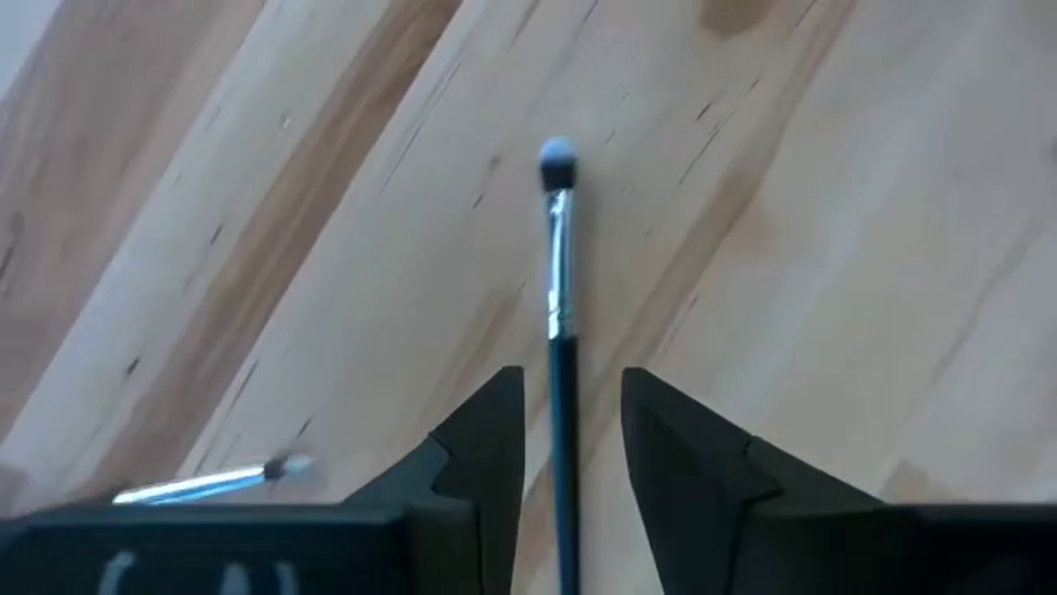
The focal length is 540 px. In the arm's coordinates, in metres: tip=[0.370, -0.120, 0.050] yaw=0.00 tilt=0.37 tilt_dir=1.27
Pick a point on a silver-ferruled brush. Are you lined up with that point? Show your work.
Silver-ferruled brush: at (562, 298)
Where the gripper would land: (551, 371)
Error right in the picture ≈ 0.003 m
Error up in the picture ≈ 0.020 m
Picture right, in the arm's axes = (cos(yaw), sin(yaw)) = (cos(0.00), sin(0.00)) = (1.000, 0.000)
Picture up, in the arm's axes = (-sin(yaw), cos(yaw)) = (0.000, 1.000)
Move = error right × picture right + error up × picture up = 0.003 × (1.000, 0.000) + 0.020 × (0.000, 1.000) = (0.003, 0.020) m
New position = tip + move = (0.370, -0.120) + (0.003, 0.020) = (0.373, -0.100) m
Length of the move = √(0.003² + 0.020²) = 0.02022 m
Lined up (within 0.02 m)? 0.02022 ≥ 0.02, so no
